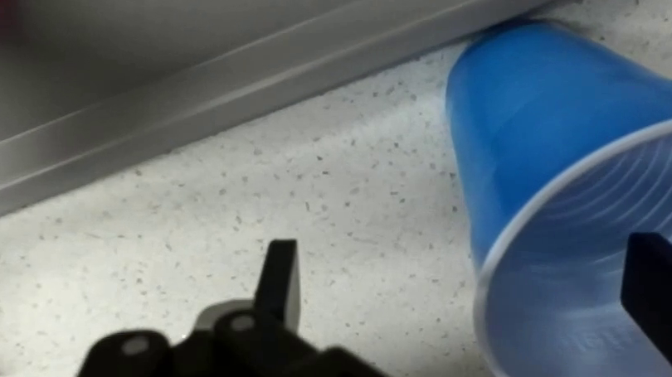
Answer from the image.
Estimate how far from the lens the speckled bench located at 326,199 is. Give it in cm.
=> 26.2 centimeters
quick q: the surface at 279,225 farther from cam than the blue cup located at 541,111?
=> yes
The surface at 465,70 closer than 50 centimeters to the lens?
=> yes
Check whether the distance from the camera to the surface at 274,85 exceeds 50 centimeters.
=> no
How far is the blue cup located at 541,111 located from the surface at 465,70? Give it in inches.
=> 2.6 inches
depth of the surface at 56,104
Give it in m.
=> 0.225 meters
